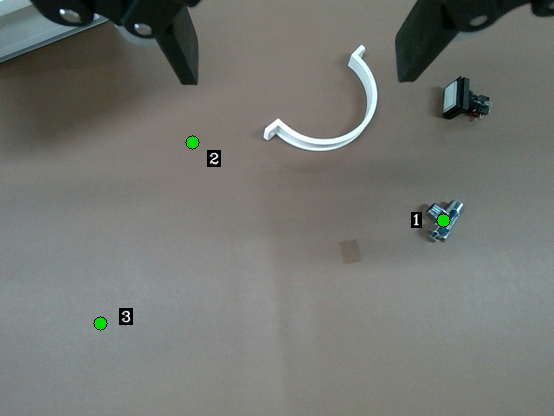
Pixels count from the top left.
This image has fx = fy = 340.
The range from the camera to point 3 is 40.6 centimeters.
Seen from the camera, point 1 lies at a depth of 42.9 centimeters.
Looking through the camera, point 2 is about 46.3 centimeters away.
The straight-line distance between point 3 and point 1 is 44.7 centimeters.
